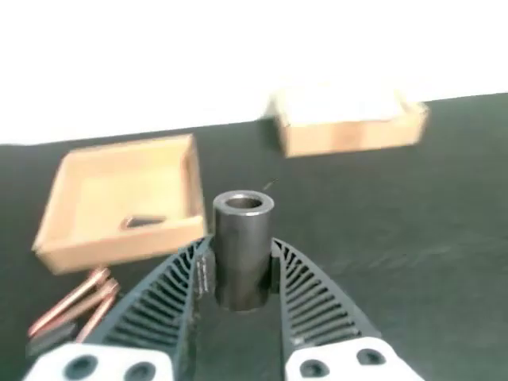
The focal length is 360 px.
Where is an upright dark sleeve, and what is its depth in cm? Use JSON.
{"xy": [243, 262], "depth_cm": 11.8}
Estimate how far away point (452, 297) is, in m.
0.330
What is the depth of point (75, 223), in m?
0.408
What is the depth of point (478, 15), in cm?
49.9
